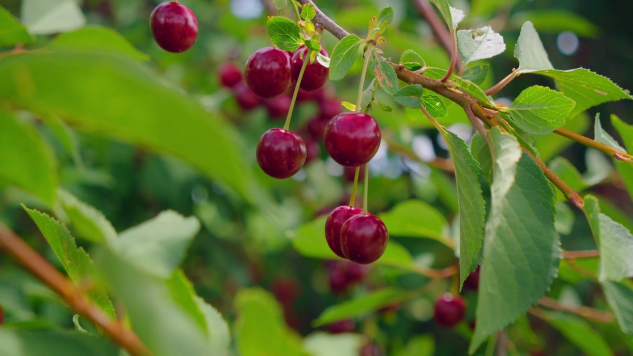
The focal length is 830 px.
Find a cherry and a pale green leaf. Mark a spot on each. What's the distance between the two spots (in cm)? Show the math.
Cherry: at (352, 139), depth ≈ 26.3 cm
Pale green leaf: at (540, 110), depth ≈ 26.4 cm
Gap across the image ≈ 6.0 cm
Depth gap = 26.4 − 26.3 = 0.1 cm
Distance = √(gap across the image² + depth gap²) = √(6.0² + 0.1²) = 6.0 cm
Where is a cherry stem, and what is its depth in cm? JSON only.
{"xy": [296, 90], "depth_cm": 29.3}
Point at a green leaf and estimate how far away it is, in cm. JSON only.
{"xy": [515, 239], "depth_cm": 23.0}
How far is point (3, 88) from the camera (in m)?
0.18
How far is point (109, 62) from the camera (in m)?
0.17
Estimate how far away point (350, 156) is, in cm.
26.6
